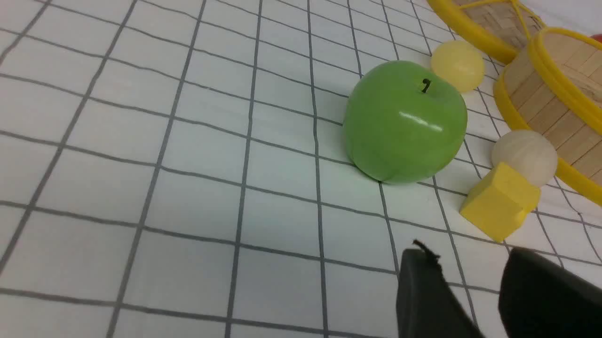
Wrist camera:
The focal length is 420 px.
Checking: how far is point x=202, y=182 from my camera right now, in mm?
236 mm.
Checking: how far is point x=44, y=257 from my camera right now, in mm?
180 mm.
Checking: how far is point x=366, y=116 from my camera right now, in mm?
258 mm.
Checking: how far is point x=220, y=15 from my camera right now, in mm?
350 mm.
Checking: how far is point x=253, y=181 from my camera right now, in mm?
250 mm.
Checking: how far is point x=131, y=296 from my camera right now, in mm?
183 mm.
